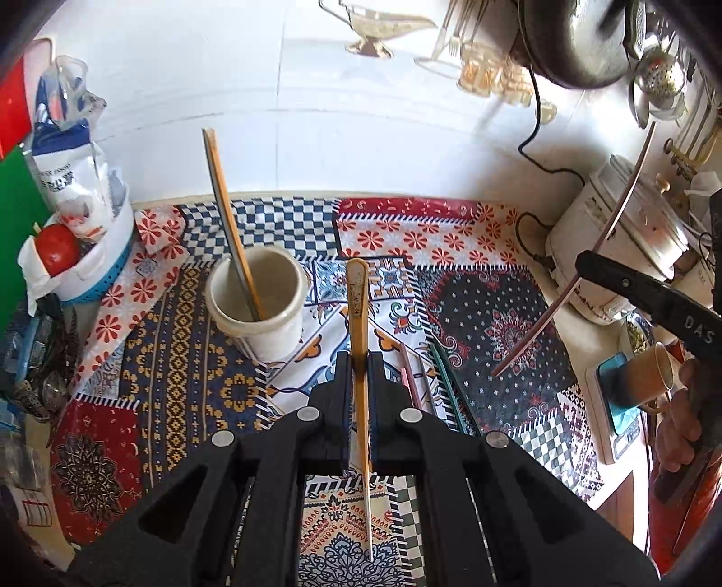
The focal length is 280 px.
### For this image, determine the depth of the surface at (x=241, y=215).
38.3 cm, roughly.

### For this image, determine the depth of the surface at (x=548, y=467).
25.4 cm, roughly.

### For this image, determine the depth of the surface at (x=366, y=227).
42.7 cm, roughly.

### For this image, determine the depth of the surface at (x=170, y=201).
33.4 cm, roughly.

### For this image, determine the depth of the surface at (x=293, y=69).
23.4 cm, roughly.

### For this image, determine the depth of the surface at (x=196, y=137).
27.4 cm, roughly.

